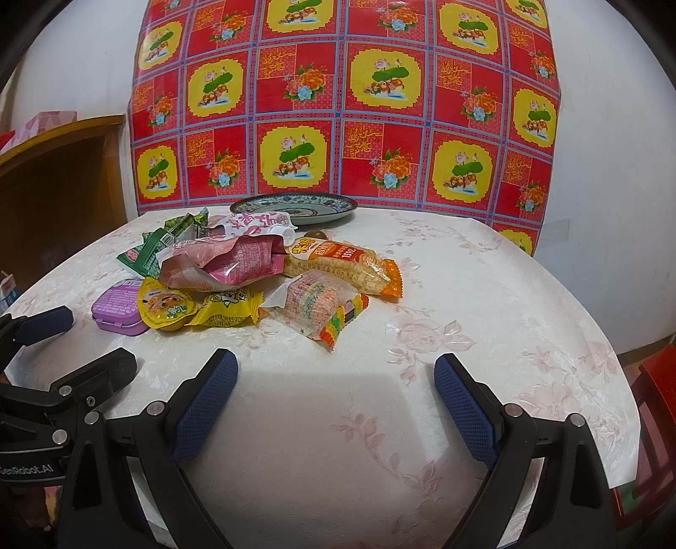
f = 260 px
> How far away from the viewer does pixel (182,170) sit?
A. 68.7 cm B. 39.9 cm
B
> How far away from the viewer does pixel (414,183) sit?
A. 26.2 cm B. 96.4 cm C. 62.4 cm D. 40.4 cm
D
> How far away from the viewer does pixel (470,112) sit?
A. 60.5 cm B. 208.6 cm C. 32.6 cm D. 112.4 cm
C
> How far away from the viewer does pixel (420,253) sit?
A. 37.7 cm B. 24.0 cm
B
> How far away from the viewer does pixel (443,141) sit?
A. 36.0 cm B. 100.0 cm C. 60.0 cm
A
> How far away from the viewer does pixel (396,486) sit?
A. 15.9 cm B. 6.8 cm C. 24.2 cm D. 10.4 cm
B
